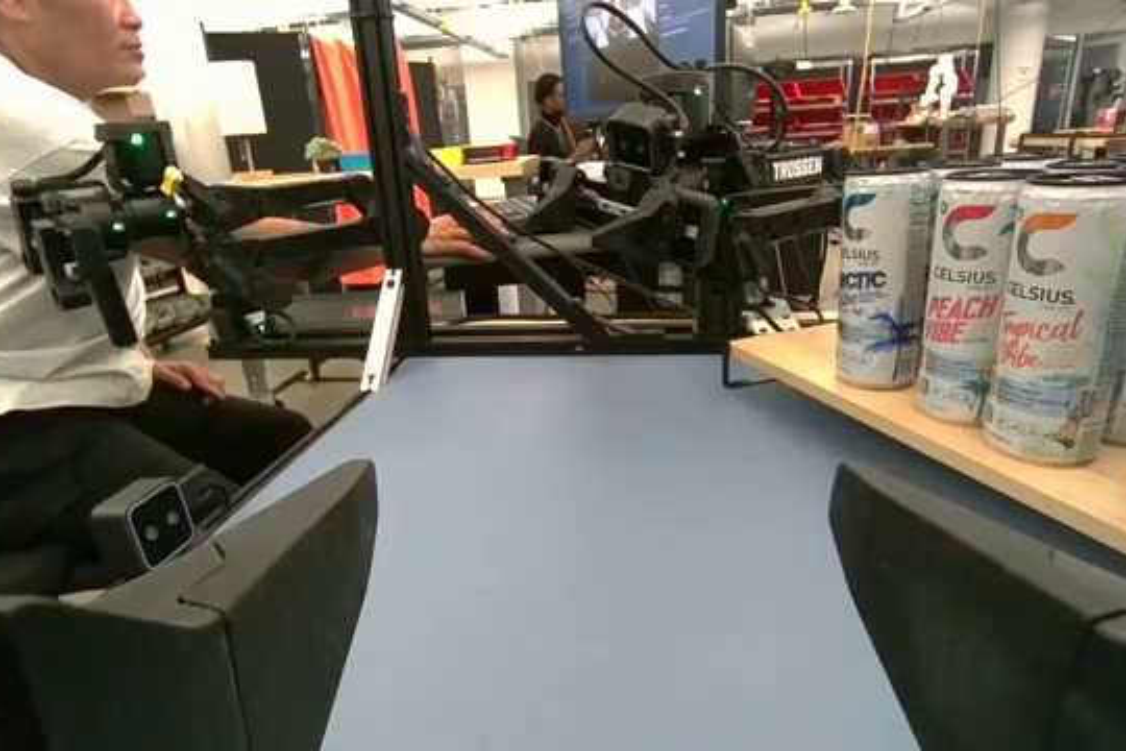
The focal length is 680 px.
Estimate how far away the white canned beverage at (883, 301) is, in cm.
50.5
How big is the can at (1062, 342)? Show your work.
Physical size ~ 15.9 cm
Edge pixels: (1042, 463), (1092, 175)
Size in pixels = sqrt((1092 - 1042)**2 + (463 - 175)**2) = 292 px
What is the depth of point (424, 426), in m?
0.66
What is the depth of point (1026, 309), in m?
0.36
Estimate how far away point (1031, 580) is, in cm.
6.8
